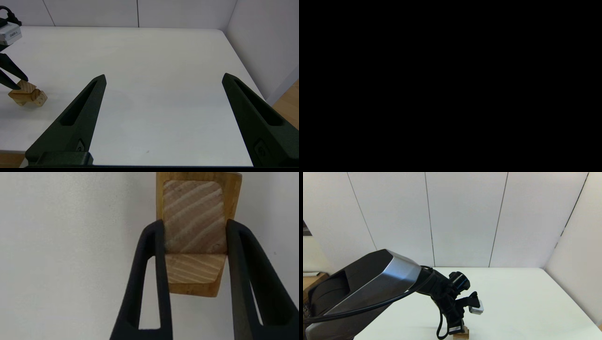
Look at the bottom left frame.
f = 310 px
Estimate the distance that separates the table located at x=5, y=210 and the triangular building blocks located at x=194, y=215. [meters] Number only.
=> 0.114
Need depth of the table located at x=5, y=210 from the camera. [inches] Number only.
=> 7.1
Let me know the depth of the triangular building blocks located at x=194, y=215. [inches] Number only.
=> 4.9
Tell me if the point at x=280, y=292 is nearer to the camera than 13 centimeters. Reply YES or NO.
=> YES
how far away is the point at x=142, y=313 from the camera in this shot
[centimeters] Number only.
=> 20.3
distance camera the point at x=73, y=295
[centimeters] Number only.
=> 19.9
